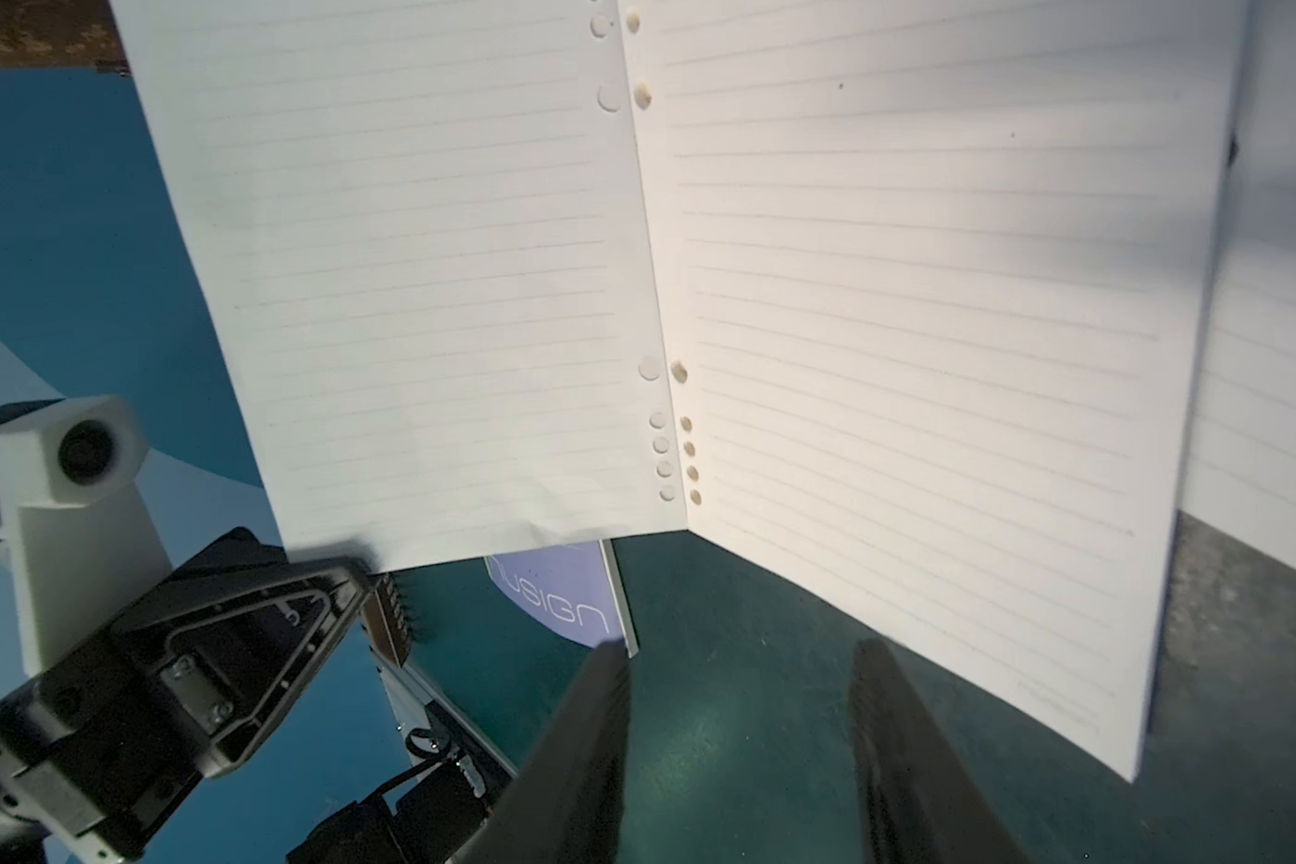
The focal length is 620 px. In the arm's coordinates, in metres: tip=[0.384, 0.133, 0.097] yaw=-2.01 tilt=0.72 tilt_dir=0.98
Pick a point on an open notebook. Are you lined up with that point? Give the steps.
Open notebook: at (894, 242)
Going straight down, the gripper lands at: (727, 698)
Offset right in the image ≈ -0.021 m, ignoring height (the point only appears right of the landing spot because of the viewpoint)
Offset up in the image ≈ 0.049 m
Image right, in the arm's axes = (cos(yaw), sin(yaw)) = (cos(-2.01), sin(-2.01)) = (-0.425, -0.905)
Image up, in the arm's axes = (-sin(yaw), cos(yaw)) = (0.905, -0.425)
Move = offset right × image right + offset up × image up = -0.021 × (-0.425, -0.905) + 0.049 × (0.905, -0.425) = (0.053, -0.002) m
Goal = tip + move = (0.384, 0.133) + (0.053, -0.002) = (0.437, 0.131) m
Length of the move = √(0.053² + (-0.002)²) = 0.053 m
Lined up (within 0.02 m)? 0.053 ≥ 0.02, so no
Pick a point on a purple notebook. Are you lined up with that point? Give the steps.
Purple notebook: at (556, 594)
Going straight down, the gripper lands at: (727, 698)
Offset right in the image ≈ -0.191 m
Offset up in the image ≈ -0.151 m, ignoring height (the point only appears above the landing spot because of the viewpoint)
Image right, in the arm's axes = (cos(yaw), sin(yaw)) = (cos(-2.01), sin(-2.01)) = (-0.425, -0.905)
Image up, in the arm's axes = (-sin(yaw), cos(yaw)) = (0.905, -0.425)
Move = offset right × image right + offset up × image up = -0.191 × (-0.425, -0.905) + (-0.151) × (0.905, -0.425) = (-0.055, 0.237) m
Goal = tip + move = (0.384, 0.133) + (-0.055, 0.237) = (0.329, 0.370) m
Length of the move = √((-0.055)² + 0.237²) = 0.243 m
Lined up (within 0.02 m)? 0.243 ≥ 0.02, so no
